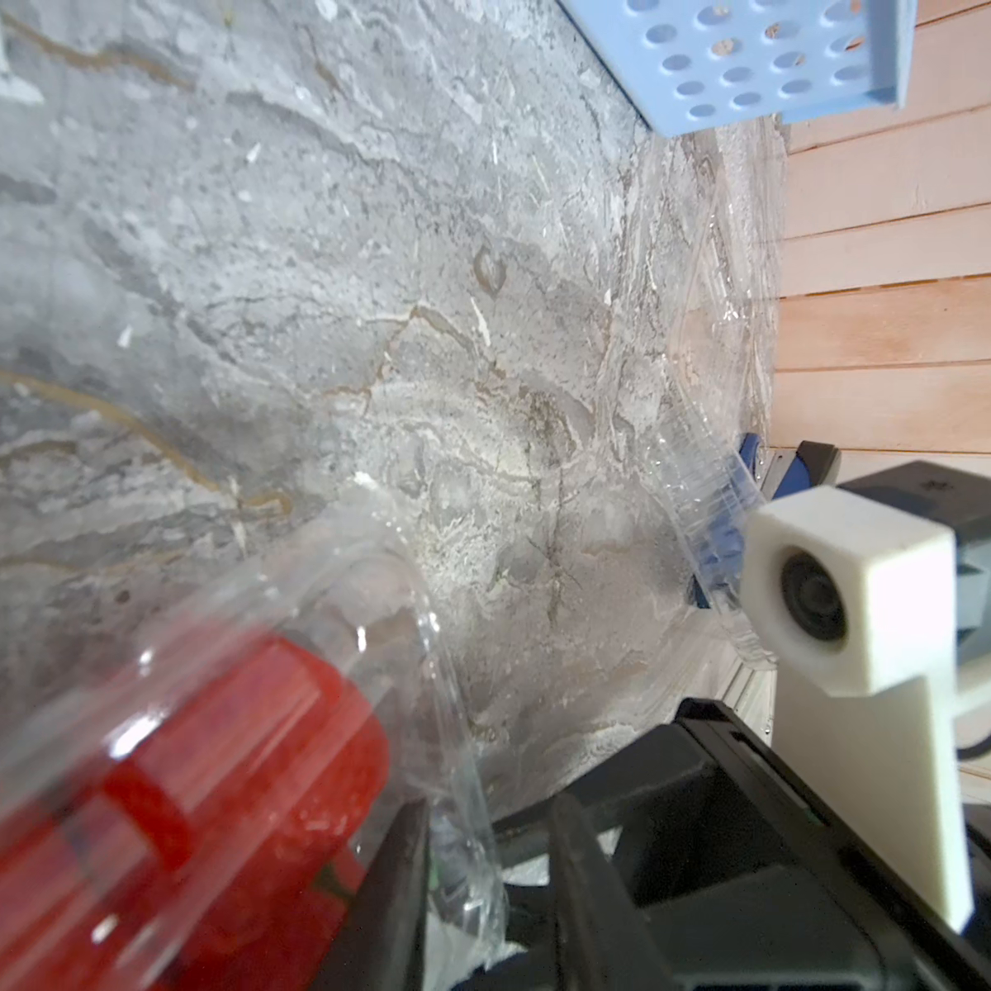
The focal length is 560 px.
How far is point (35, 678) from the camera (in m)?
0.076
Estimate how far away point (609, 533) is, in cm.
22.6
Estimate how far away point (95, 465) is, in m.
0.079
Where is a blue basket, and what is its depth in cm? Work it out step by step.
Position in the image: (708, 64)
Edge pixels: (608, 68), (908, 68)
Apparent size = 908 - 608 = 300 px
True size ≈ 8.7 cm
Distance = focal length * true size / apparent size = 560 * 8.7 / 300 = 16.2 cm
